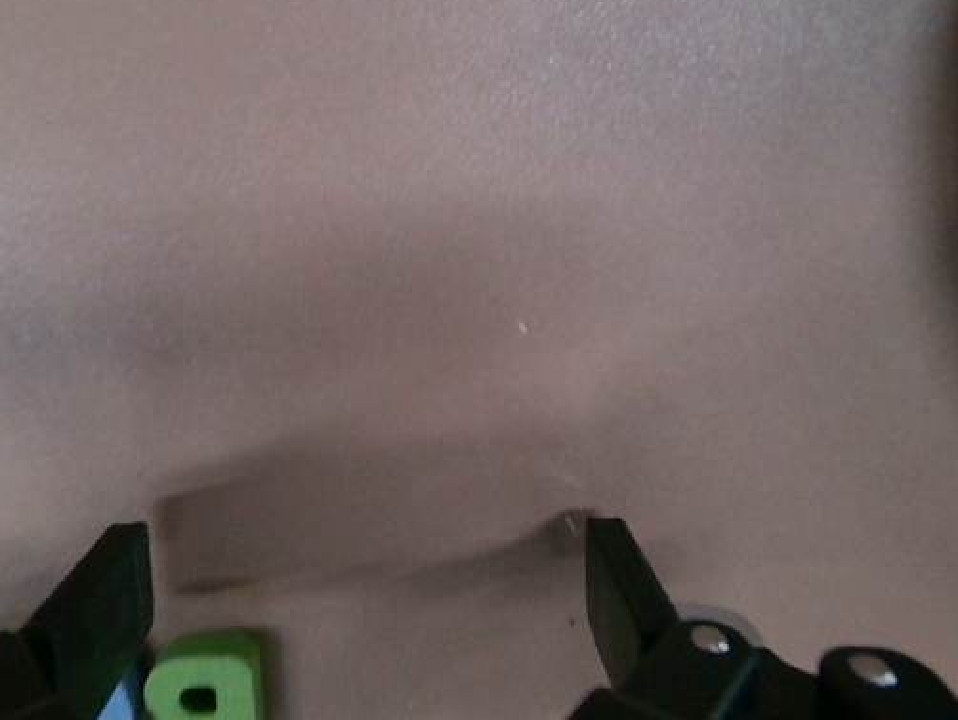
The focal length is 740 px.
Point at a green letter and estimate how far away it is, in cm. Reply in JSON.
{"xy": [207, 677], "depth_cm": 14.9}
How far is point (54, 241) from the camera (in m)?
0.15
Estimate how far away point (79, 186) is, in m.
0.14
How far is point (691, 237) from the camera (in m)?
0.14
